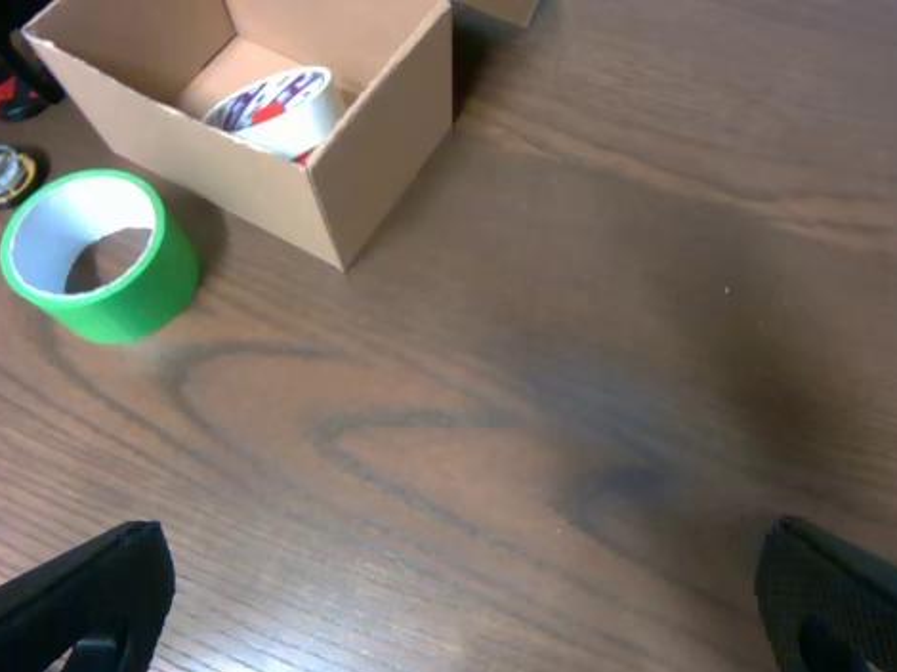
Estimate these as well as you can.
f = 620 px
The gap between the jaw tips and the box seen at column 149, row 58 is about 42.6 centimeters.
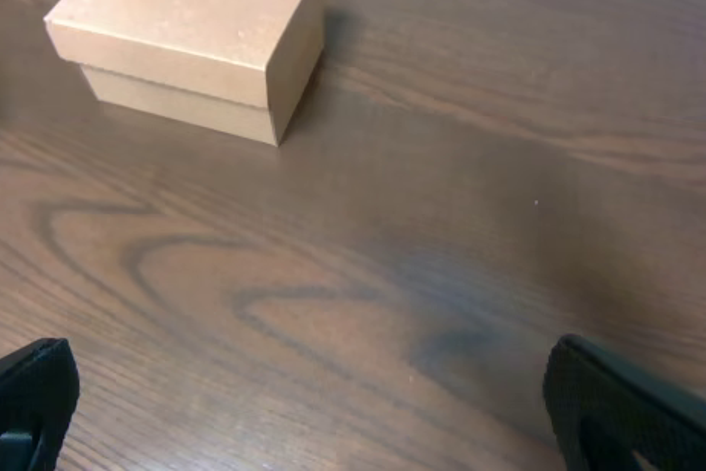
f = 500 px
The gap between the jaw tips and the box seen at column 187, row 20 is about 35.1 centimeters.
